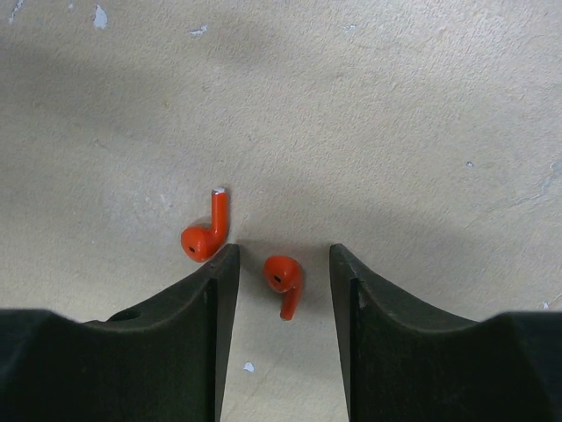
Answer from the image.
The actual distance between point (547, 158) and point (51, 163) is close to 20 cm.
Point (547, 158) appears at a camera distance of 14 cm.
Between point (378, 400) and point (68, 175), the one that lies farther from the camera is point (68, 175).
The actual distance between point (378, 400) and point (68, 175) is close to 14 cm.
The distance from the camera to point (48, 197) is 15 cm.
